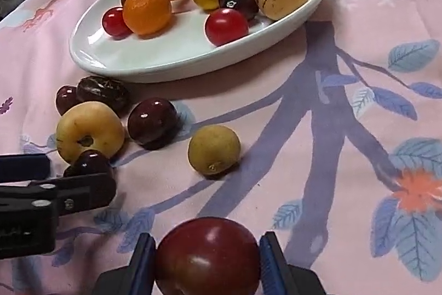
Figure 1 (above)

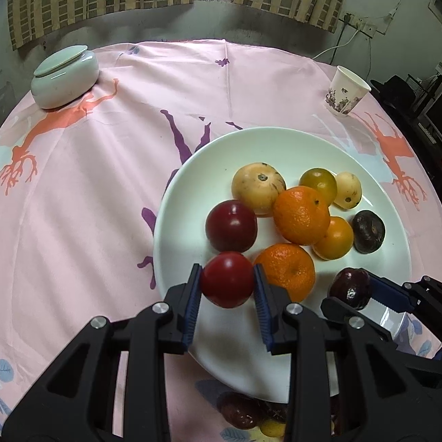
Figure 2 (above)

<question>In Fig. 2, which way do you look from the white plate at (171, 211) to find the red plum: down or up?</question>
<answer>down</answer>
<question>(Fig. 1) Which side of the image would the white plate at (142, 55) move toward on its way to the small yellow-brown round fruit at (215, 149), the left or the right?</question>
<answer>right</answer>
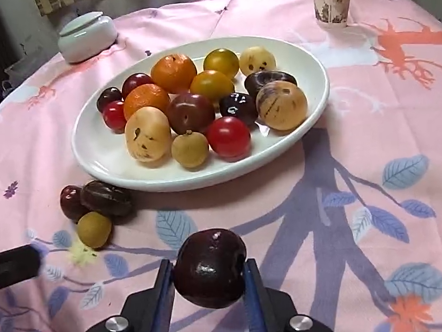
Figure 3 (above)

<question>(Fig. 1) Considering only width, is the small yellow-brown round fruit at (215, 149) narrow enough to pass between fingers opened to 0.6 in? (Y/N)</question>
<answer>N</answer>
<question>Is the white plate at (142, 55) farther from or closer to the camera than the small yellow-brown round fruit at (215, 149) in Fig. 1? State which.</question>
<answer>farther</answer>
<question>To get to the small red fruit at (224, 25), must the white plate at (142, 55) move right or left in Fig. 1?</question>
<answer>right</answer>
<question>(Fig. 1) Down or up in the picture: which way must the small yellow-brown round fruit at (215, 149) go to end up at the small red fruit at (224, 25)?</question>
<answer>up</answer>
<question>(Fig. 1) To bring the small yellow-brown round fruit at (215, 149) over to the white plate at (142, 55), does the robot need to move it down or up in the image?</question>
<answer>up</answer>
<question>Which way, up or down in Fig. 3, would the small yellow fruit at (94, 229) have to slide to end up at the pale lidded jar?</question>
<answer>up</answer>
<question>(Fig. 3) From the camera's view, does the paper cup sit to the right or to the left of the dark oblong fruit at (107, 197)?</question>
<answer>right</answer>
